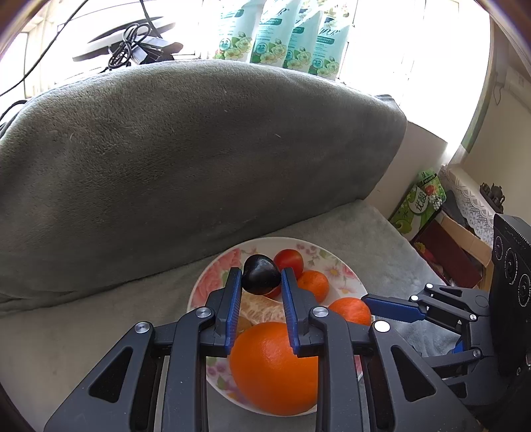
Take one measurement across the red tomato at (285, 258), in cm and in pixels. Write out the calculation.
Actual size ≈ 3.0 cm
Edges: (276, 254), (303, 267)
Size in pixels = √((303 − 276)² + (267 − 254)²) = 30 px
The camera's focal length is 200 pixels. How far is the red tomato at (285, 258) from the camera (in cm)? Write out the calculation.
Distance from the camera = focal length × actual size ÷ size in pixels = 200 × 3.0 ÷ 30 = 20.0 cm
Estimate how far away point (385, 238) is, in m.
0.296
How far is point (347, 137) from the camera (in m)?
0.208
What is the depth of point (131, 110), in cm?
8.8
